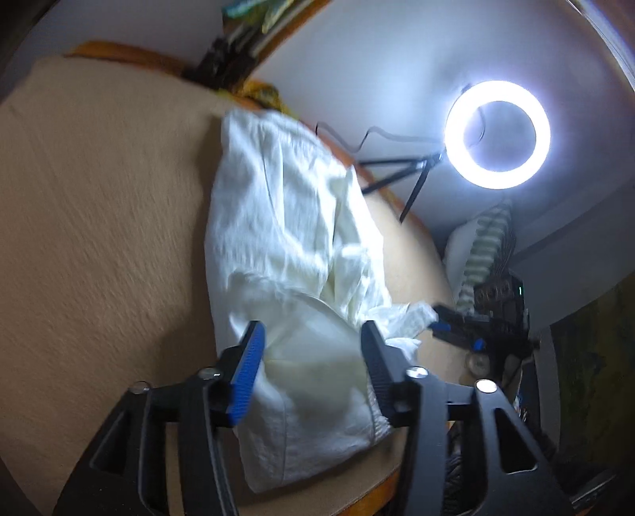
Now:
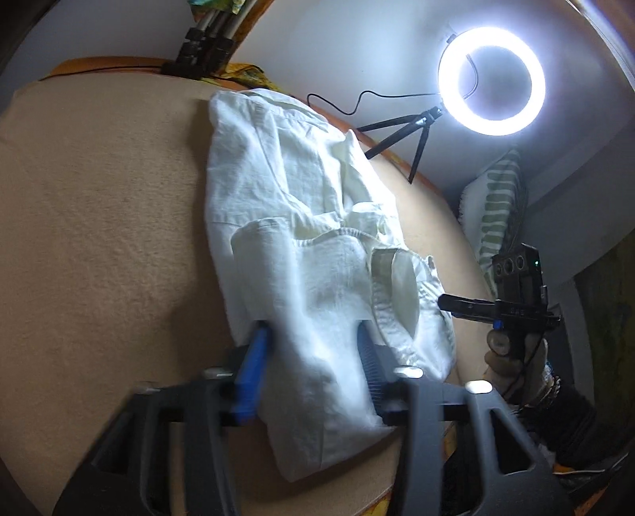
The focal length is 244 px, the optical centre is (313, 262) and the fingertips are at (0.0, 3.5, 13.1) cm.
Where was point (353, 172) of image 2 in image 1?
[347, 213]
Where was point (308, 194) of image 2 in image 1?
[301, 231]
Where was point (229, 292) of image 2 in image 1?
[221, 322]
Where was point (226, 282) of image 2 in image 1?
[219, 313]
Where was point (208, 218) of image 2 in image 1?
[207, 246]
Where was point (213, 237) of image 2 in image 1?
[211, 267]
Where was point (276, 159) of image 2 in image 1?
[277, 193]
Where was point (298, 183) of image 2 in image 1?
[294, 219]
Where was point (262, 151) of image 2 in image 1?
[266, 183]
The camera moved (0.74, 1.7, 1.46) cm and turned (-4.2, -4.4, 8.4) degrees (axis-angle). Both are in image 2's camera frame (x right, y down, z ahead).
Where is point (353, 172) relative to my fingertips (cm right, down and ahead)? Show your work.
Match in image 1: (347, 213)
Lens distortion: too large to triangulate
Depth ~ 28.8 cm
Right of the camera ~ 5.0 cm
Down from the camera ~ -11.2 cm
Offset = (right, down, depth) - fingertips = (5.0, -11.2, 28.8) - (0.0, 3.5, 13.1) = (5.0, -14.7, 15.7) cm
Between the fingers? no
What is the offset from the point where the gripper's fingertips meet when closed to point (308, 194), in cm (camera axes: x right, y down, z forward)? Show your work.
Match in image 1: (301, 231)
Lens distortion: too large to triangulate
Depth ~ 23.1 cm
Right of the camera ~ -0.5 cm
Down from the camera ~ -6.6 cm
Offset = (right, down, depth) - fingertips = (-0.5, -6.6, 23.1) - (0.0, 3.5, 13.1) = (-0.5, -10.1, 10.0) cm
Between the fingers? no
